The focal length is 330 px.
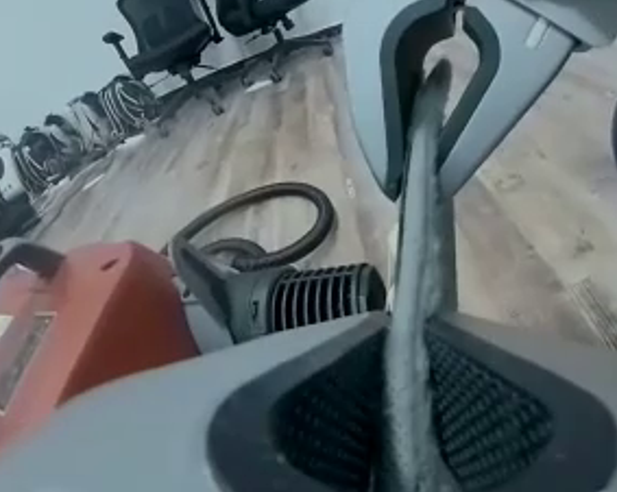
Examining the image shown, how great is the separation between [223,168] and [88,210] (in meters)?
0.898

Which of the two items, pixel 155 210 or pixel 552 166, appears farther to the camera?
pixel 155 210

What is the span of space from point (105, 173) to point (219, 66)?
3.923 ft

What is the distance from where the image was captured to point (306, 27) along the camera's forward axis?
216.0 centimetres

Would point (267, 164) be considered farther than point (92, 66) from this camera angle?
No

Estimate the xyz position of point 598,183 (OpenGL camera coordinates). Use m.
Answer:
(0.608, 0.101, -0.521)

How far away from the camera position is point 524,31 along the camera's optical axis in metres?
0.092

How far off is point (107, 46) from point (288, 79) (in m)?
1.664

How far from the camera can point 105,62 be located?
230.3cm

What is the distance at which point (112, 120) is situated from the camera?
2311mm

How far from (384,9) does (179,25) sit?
8.067 feet

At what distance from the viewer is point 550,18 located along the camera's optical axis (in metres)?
0.082

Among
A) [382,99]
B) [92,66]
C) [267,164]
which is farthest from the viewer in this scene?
[92,66]

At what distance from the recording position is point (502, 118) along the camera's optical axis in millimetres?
114

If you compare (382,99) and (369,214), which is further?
(369,214)

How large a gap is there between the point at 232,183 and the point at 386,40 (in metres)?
1.112

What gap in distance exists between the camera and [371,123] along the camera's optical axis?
5.56 inches

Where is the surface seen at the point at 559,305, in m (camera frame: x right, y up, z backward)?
(0.397, -0.121, -0.452)

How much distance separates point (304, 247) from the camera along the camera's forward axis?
2.467 ft

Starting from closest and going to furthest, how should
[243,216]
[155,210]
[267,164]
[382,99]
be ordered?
[382,99] < [243,216] < [267,164] < [155,210]

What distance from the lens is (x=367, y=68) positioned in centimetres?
13.0

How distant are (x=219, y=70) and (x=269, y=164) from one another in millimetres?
1771

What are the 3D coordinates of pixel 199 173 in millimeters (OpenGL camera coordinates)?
(-459, 286, -1366)
